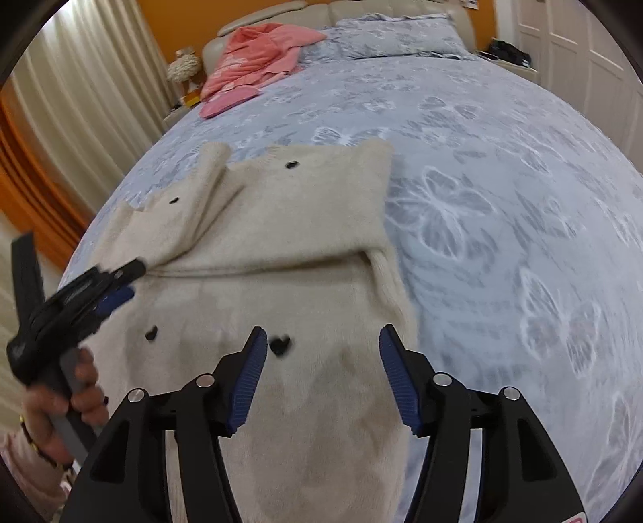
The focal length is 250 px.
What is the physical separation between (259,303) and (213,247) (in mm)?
99

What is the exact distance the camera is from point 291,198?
0.888 feet

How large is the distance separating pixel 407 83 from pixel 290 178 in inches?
19.98

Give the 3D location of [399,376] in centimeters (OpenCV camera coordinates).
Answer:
(2.9, 4.1, 8.6)

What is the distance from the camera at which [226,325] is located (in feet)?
0.658

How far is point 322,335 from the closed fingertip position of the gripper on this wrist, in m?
0.046

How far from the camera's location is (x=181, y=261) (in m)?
0.255

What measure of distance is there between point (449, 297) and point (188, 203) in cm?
30.0

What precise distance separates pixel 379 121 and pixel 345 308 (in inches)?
13.84

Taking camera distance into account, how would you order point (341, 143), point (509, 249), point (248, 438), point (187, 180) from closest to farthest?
point (248, 438), point (509, 249), point (341, 143), point (187, 180)

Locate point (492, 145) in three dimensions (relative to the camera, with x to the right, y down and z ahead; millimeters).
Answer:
(258, -190, 277)

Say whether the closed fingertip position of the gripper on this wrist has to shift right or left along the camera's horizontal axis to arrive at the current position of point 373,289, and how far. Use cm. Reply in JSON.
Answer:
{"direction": "right", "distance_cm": 3.7}

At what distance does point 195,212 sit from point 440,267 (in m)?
0.271

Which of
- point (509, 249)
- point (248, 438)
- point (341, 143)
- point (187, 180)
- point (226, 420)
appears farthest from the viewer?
point (187, 180)

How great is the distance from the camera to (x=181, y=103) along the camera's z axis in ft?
4.406

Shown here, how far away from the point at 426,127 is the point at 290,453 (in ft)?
1.467

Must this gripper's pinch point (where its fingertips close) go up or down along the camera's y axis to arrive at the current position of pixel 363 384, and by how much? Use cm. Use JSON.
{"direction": "down", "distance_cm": 3.6}

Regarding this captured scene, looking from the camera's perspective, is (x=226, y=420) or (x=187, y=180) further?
(x=187, y=180)

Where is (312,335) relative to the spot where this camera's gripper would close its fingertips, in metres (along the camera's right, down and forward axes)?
(-0.009, 0.011, 0.047)

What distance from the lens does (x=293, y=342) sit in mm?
177

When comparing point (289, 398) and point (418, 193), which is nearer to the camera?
point (289, 398)

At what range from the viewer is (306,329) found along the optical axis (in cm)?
18.0

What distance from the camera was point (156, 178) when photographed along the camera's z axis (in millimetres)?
493

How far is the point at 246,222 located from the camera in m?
0.267

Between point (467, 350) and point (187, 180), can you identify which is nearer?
point (467, 350)

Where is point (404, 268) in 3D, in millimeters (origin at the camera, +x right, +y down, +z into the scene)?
(68, -1, 201)

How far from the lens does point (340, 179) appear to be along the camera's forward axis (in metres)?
0.265
